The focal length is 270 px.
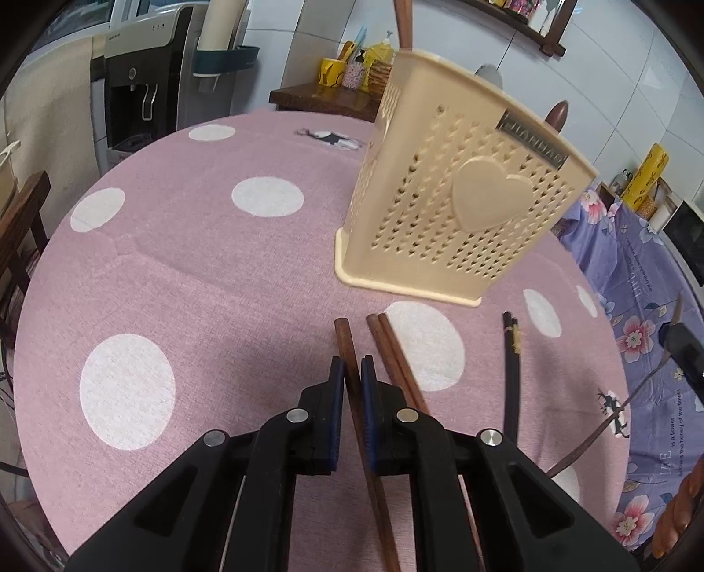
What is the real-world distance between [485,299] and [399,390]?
175mm

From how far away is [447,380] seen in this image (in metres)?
0.167

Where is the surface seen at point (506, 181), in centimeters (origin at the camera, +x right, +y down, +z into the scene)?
(8.4, -6.2, 12.0)

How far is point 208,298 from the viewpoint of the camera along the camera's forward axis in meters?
0.153

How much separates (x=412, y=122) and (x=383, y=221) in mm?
63

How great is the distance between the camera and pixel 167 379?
0.378ft

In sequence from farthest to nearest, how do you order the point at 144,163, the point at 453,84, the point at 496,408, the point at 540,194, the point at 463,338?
the point at 144,163
the point at 463,338
the point at 496,408
the point at 540,194
the point at 453,84

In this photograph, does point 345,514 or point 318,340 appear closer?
point 345,514

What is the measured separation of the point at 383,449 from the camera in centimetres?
6.5

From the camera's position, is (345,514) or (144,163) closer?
(345,514)

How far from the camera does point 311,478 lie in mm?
109

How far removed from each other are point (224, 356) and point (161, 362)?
0.128 feet

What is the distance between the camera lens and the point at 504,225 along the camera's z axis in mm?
151

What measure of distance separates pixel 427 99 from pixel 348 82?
0.900m

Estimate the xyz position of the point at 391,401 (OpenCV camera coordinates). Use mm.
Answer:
(13, 36, 87)

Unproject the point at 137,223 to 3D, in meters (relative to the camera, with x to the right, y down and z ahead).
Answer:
(-0.181, -0.060, 0.167)

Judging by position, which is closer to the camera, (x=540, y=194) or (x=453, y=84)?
(x=453, y=84)

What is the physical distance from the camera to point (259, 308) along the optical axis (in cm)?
16.0

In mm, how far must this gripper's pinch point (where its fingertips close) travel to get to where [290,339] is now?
44

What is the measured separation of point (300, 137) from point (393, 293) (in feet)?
0.939

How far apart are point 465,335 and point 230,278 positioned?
6.94 inches

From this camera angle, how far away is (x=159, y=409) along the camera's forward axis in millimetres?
104

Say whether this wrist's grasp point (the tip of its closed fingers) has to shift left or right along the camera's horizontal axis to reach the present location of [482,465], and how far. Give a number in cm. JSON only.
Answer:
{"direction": "right", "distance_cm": 3.5}

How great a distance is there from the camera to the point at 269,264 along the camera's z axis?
18.3 centimetres

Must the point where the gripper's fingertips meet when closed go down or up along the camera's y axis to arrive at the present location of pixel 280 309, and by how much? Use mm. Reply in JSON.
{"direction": "up", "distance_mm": 26}

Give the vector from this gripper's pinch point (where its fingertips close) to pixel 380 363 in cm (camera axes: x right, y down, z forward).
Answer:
(1.7, 0.7, 3.1)

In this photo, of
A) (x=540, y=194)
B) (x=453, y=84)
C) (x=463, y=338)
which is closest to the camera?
(x=453, y=84)
